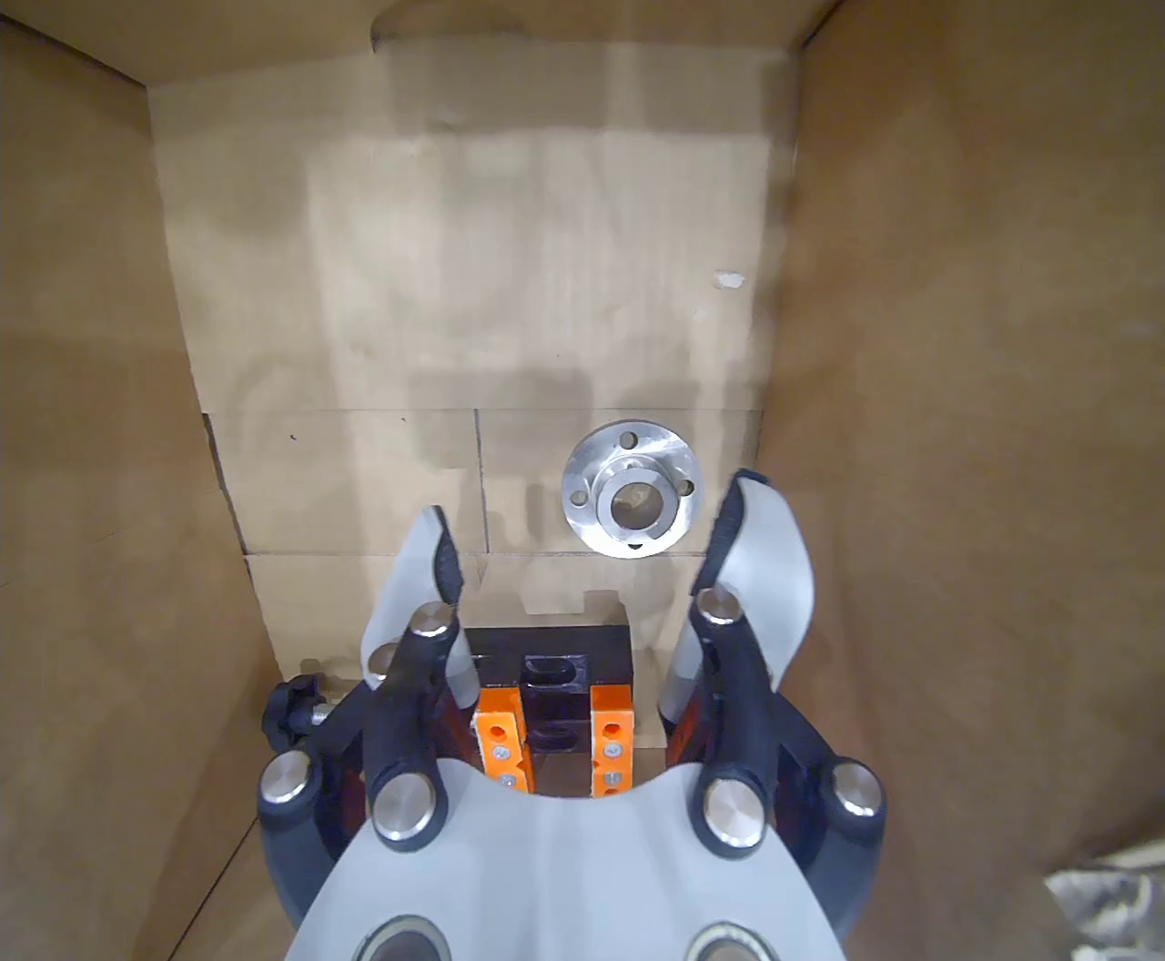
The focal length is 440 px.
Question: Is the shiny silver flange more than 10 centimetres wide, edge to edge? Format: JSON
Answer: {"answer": false}

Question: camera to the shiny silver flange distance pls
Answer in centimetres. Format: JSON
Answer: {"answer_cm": 18.1}

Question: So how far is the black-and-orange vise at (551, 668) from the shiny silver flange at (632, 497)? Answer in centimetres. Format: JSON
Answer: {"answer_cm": 8.1}

